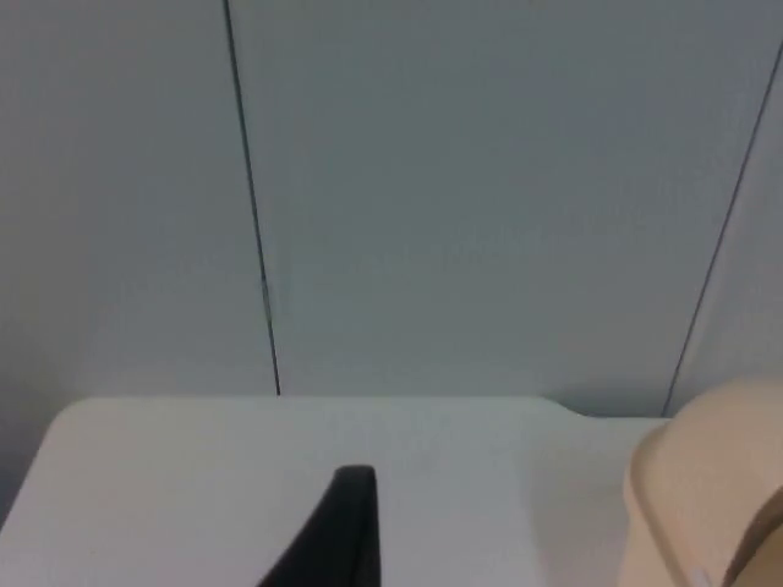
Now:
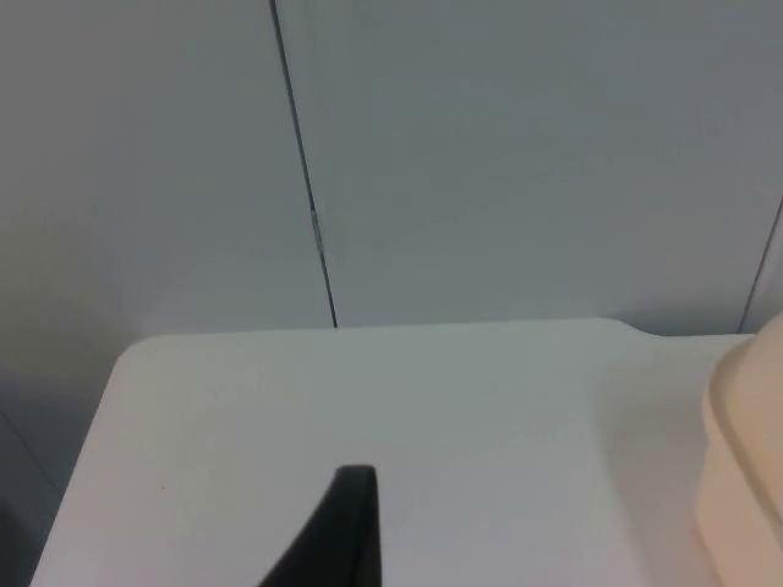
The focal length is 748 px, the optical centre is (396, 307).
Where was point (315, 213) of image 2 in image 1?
[266, 282]
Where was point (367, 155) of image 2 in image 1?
[320, 231]
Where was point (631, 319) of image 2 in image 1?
[562, 400]
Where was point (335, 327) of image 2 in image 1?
[278, 394]
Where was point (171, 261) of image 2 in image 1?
[119, 320]
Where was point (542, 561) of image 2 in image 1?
out of view
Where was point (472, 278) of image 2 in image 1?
[414, 352]
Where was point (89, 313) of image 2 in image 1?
[29, 368]
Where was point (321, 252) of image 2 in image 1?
[269, 320]
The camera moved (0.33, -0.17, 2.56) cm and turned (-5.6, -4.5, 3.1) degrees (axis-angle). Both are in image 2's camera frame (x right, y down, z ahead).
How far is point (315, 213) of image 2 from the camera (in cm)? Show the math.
Same point in image 1: (266, 282)
Lens distortion: small
Without the rotation = (266, 282) rotated by (5.6, 4.5, -3.1) degrees = (322, 214)
Parallax in x = 322 - 315 = 7 px, too small to triangulate
Estimated depth ≈ 64.8 cm
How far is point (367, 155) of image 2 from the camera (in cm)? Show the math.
Same point in image 1: (320, 231)
Lens distortion: small
Without the rotation = (320, 231) rotated by (5.6, 4.5, -3.1) degrees = (372, 159)
Parallax in x = 372 - 367 = 5 px, too small to triangulate
Estimated depth ≈ 60.6 cm
